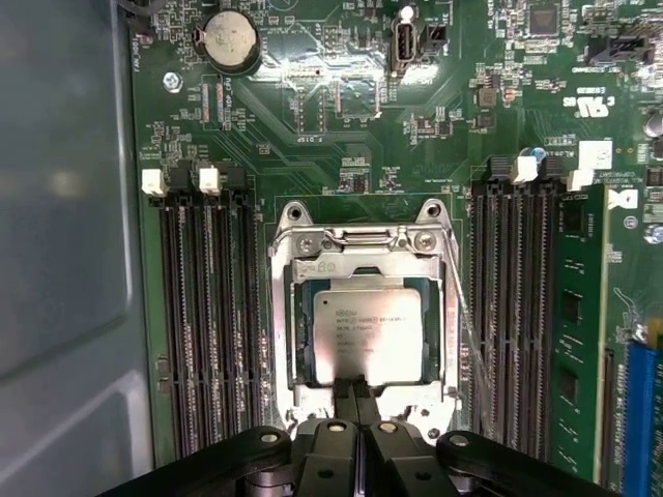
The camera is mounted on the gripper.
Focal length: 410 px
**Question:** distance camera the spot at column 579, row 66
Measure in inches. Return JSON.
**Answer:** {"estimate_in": 6.4}

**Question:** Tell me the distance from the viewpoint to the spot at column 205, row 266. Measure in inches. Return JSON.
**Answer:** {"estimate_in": 6.5}

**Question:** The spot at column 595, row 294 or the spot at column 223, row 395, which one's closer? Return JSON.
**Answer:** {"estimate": "spot at column 595, row 294"}

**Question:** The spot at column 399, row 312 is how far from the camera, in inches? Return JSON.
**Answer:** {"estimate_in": 6.4}

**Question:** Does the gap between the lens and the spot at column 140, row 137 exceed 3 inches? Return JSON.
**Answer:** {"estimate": true}

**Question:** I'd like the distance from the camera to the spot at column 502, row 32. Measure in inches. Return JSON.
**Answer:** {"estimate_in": 6.4}

